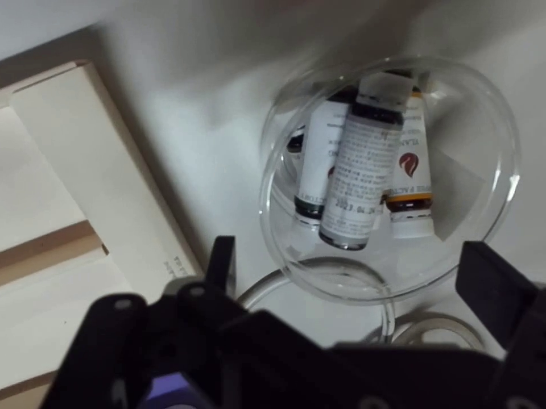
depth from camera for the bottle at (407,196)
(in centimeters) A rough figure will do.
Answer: 21 cm or so.
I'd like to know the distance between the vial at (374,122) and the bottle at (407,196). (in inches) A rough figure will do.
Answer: My estimate is 2 in.
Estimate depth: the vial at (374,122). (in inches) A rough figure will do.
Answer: Its depth is about 7 in.
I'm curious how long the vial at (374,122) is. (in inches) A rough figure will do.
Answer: That's around 3 in.
